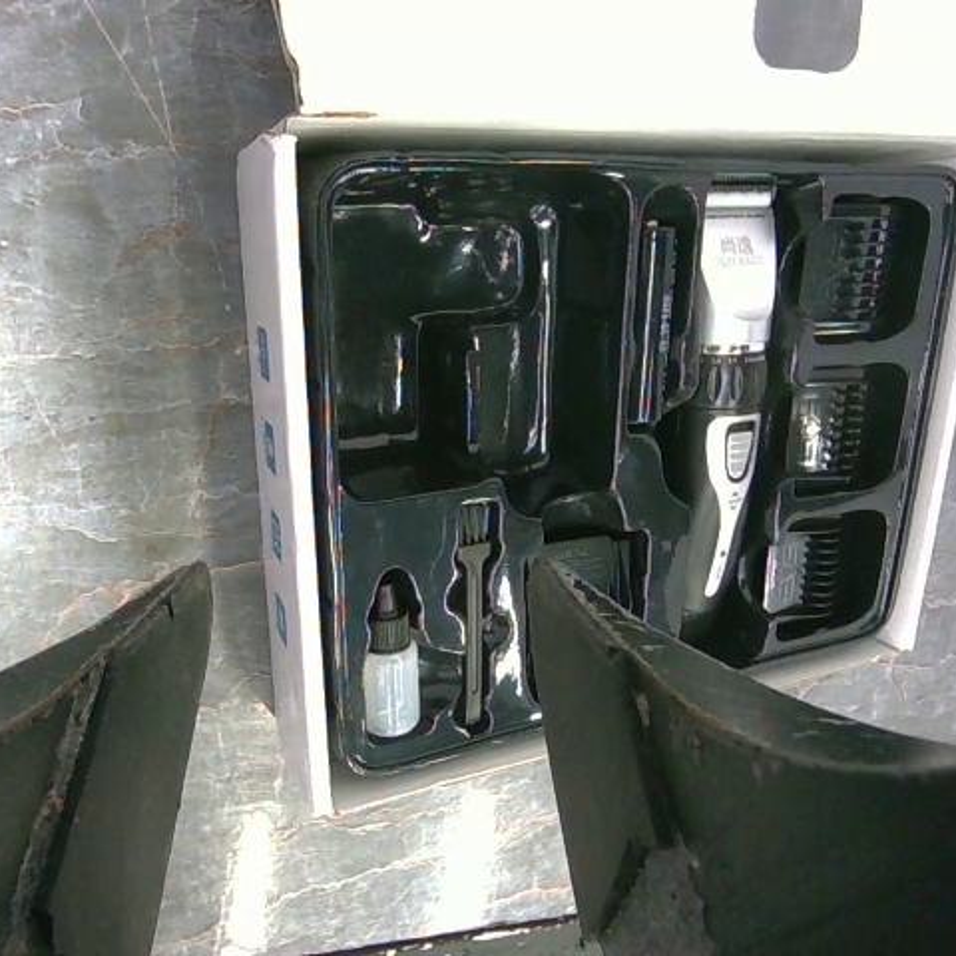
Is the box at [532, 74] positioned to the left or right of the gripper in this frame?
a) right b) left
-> a
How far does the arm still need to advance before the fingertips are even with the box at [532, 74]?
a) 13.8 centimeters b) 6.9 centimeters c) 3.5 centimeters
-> a
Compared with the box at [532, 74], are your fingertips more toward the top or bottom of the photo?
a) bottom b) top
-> a
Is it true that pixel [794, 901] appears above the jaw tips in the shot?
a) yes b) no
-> b
